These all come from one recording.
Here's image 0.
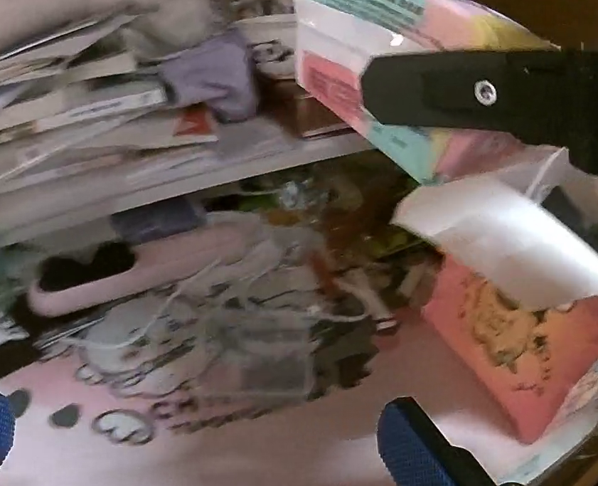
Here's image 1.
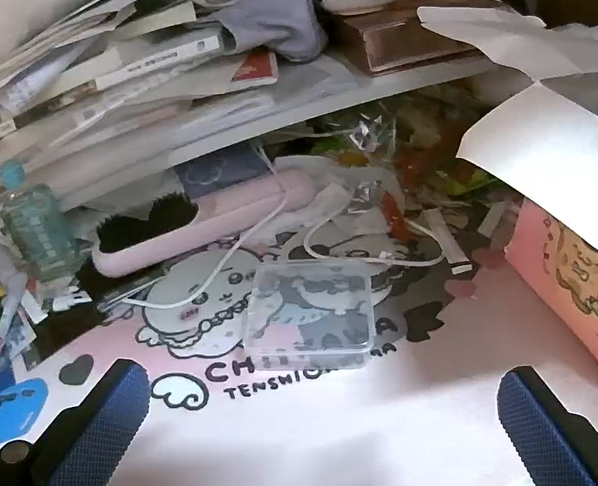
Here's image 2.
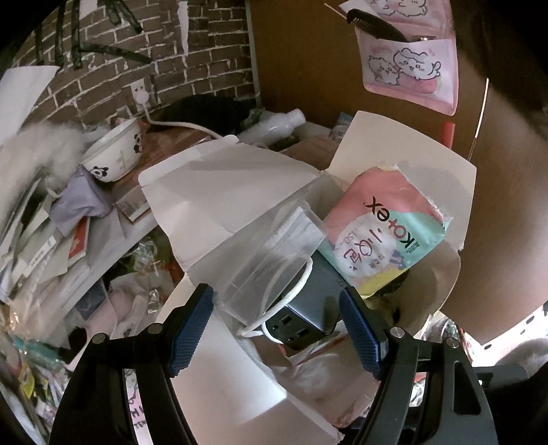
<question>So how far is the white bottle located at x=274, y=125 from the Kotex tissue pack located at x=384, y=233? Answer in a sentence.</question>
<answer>Taking depth into account, the white bottle located at x=274, y=125 and the Kotex tissue pack located at x=384, y=233 are 13.4 inches apart.</answer>
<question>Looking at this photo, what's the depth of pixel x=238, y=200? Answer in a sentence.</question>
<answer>Relative to the camera, pixel x=238, y=200 sits at a depth of 6.5 inches.</answer>
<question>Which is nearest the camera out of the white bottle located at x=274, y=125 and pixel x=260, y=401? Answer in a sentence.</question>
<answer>Looking at the white bottle located at x=274, y=125 and pixel x=260, y=401, the camera sits closer to pixel x=260, y=401.</answer>
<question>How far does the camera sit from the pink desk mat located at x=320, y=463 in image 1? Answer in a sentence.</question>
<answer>The distance from the camera to the pink desk mat located at x=320, y=463 in image 1 is 7.7 inches.</answer>
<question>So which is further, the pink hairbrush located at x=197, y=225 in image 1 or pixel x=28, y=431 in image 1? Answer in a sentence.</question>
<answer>Of the pair the pink hairbrush located at x=197, y=225 in image 1 and pixel x=28, y=431 in image 1, the one farther out is the pink hairbrush located at x=197, y=225 in image 1.</answer>
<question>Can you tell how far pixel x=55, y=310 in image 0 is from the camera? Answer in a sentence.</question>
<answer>The estimated depth of pixel x=55, y=310 in image 0 from the camera is 11.8 inches.</answer>
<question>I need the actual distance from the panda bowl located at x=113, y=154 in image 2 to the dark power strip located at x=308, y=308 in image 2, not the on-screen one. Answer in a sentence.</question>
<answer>The straight-line distance between the panda bowl located at x=113, y=154 in image 2 and the dark power strip located at x=308, y=308 in image 2 is 11.5 inches.</answer>
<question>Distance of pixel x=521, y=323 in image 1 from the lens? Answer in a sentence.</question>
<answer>From where the picture was taken, pixel x=521, y=323 in image 1 is about 9.6 inches away.</answer>
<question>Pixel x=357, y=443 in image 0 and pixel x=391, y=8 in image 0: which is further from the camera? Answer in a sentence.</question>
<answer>Of pixel x=357, y=443 in image 0 and pixel x=391, y=8 in image 0, the more remote from the camera is pixel x=357, y=443 in image 0.</answer>
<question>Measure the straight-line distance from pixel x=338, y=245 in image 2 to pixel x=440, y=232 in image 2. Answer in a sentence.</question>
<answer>The real-world distance between pixel x=338, y=245 in image 2 and pixel x=440, y=232 in image 2 is approximately 2.8 inches.</answer>
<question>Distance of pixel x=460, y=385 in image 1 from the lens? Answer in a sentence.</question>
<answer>From where the picture was taken, pixel x=460, y=385 in image 1 is about 8.6 inches away.</answer>
